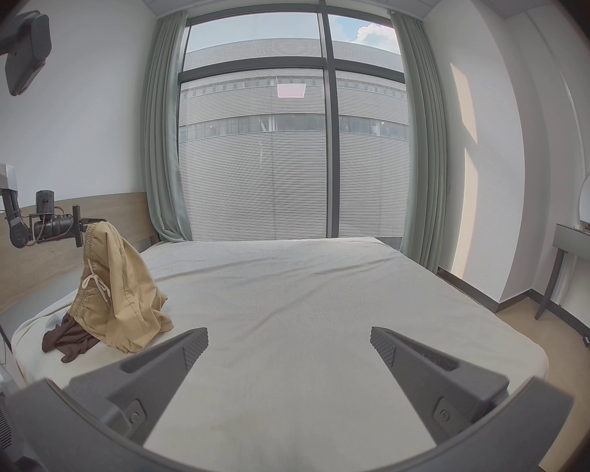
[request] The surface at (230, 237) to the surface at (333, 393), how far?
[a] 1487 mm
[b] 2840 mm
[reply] a
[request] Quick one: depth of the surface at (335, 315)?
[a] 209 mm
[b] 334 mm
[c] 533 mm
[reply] c
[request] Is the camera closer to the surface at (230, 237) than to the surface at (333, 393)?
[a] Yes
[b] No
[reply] b
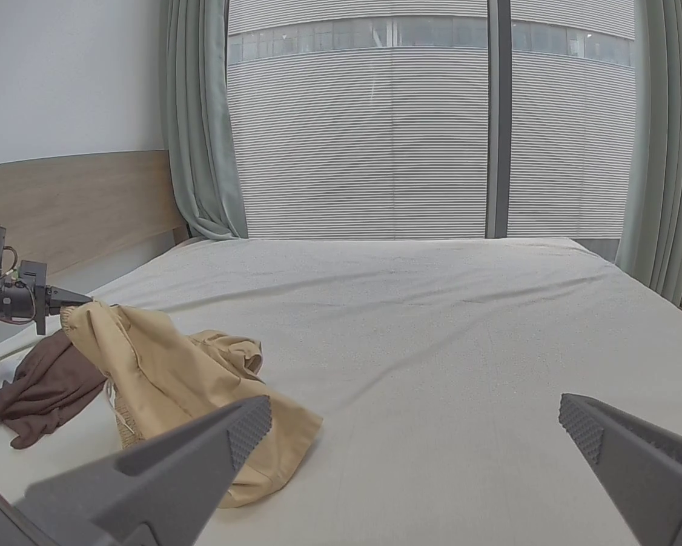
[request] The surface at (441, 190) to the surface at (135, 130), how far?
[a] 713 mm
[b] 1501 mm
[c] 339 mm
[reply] b
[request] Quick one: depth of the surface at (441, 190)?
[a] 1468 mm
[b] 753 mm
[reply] a
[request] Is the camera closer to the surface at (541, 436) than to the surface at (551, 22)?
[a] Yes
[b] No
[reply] a
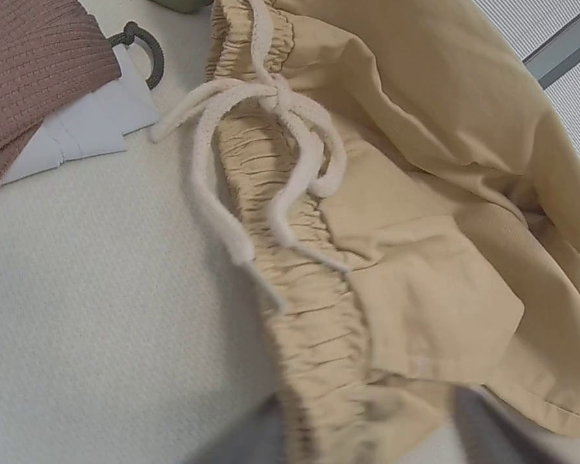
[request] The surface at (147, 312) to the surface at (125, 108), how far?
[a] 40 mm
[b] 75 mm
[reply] b
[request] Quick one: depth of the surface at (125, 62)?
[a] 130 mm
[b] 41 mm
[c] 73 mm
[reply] a
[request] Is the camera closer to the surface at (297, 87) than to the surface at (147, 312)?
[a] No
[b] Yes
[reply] a
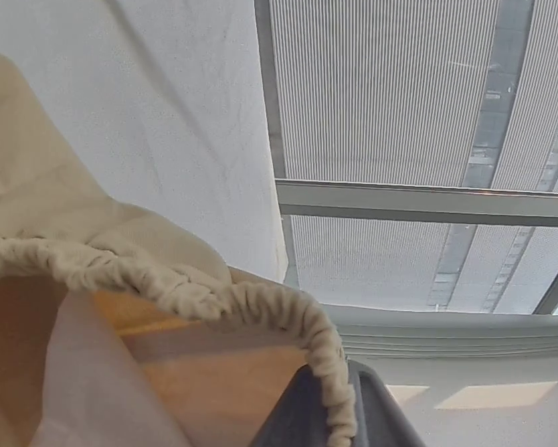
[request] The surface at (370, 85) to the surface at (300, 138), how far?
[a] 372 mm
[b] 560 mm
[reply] a
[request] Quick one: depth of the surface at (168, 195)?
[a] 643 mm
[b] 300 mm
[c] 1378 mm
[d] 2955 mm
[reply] a
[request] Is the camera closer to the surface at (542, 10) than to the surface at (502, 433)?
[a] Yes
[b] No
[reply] a
